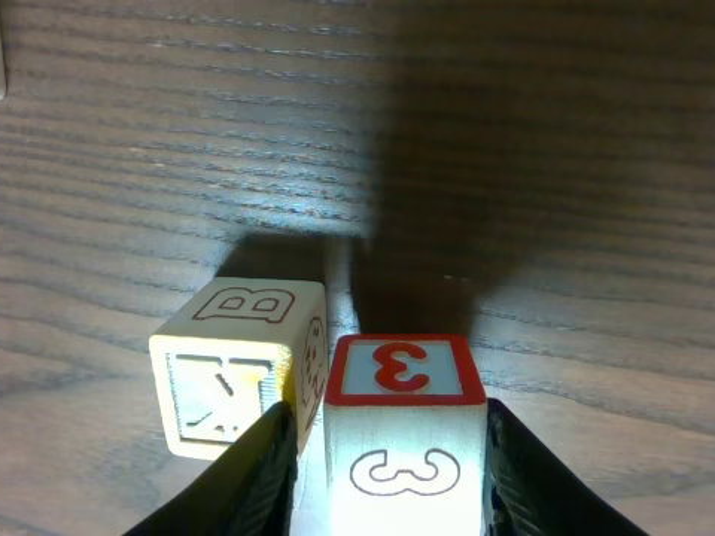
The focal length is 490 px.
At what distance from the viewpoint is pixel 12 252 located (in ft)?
0.433

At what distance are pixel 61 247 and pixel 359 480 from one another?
0.099m

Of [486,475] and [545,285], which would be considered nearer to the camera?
[486,475]

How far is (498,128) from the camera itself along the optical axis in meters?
0.102

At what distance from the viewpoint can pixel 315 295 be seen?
0.114m

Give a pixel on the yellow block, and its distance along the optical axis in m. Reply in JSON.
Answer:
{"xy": [236, 372], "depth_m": 0.097}

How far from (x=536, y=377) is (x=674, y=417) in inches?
1.46

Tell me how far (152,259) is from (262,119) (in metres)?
0.047

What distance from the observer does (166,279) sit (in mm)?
128

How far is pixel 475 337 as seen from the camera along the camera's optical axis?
0.395 feet

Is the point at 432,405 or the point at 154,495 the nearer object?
the point at 432,405

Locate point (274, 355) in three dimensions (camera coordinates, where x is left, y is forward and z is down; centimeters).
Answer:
(1.6, 9.5, 1.7)

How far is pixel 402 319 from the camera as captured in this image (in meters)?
0.122

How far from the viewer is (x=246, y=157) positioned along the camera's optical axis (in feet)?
0.372

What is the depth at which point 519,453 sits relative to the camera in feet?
0.233

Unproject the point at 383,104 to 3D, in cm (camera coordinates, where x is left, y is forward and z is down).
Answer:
(-0.6, 10.4, -3.5)

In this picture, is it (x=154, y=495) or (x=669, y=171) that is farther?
(x=154, y=495)

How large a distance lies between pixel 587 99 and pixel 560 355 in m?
0.061
